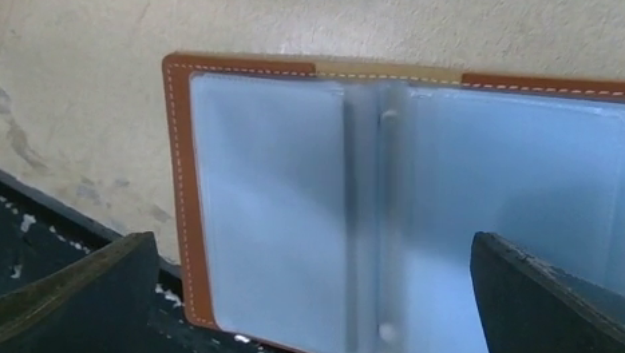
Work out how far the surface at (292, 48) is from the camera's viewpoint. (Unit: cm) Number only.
17.5
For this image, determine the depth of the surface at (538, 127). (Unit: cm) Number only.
14.6
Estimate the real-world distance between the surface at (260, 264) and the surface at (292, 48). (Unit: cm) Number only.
7.3
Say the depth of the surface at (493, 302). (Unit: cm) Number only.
13.3
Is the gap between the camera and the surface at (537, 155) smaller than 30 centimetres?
yes
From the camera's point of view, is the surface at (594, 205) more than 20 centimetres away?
no
